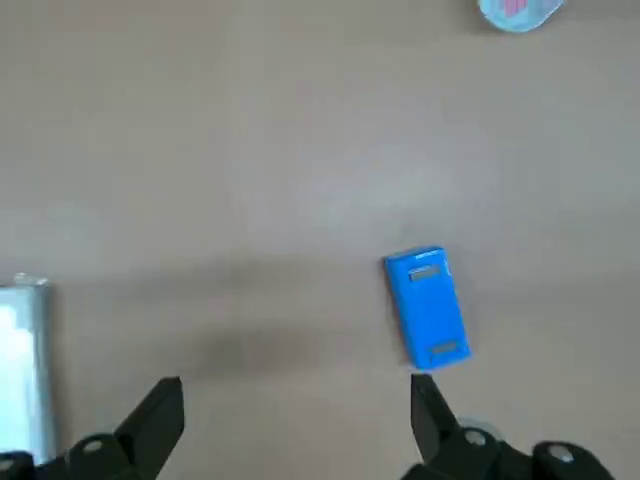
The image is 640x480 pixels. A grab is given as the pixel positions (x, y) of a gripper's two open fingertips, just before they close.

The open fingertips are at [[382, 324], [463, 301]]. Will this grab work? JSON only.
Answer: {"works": true}

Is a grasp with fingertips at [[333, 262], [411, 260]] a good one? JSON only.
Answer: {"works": false, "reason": "finger_hits_object"}

